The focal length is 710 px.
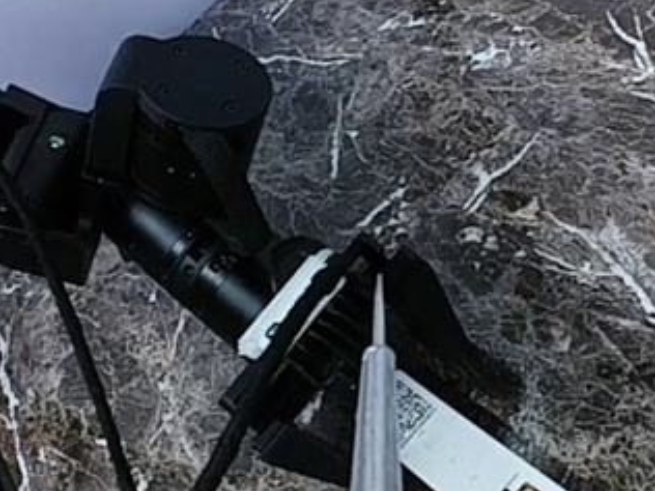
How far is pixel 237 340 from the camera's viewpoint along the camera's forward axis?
31.8 cm

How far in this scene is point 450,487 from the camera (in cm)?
30.1

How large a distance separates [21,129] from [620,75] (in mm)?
355

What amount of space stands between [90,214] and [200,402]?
16.2cm

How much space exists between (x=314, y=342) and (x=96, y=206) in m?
0.137

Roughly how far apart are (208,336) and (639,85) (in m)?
0.320

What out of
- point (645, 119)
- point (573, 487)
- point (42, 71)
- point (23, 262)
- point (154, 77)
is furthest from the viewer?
point (42, 71)

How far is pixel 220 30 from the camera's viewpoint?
721 mm

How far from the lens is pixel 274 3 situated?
0.699 metres

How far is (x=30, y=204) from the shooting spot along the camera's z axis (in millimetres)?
298

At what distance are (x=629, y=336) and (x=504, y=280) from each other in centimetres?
7.8

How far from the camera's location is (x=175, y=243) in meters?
0.317

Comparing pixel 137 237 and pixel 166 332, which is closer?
pixel 137 237

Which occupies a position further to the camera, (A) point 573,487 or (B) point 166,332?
(B) point 166,332

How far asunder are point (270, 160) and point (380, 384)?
0.431 meters

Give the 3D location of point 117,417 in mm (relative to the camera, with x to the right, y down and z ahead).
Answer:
(-142, 115, 456)

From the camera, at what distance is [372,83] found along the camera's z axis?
535 mm

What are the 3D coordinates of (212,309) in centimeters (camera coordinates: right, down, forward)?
(-5.2, 2.9, 31.9)

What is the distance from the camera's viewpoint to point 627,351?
319 mm

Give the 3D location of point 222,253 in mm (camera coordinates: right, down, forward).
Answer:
(-47, 4, 316)

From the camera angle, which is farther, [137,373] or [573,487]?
[137,373]

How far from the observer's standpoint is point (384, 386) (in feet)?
0.397

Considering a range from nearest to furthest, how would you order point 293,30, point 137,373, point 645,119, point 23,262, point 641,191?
point 23,262 < point 641,191 < point 645,119 < point 137,373 < point 293,30
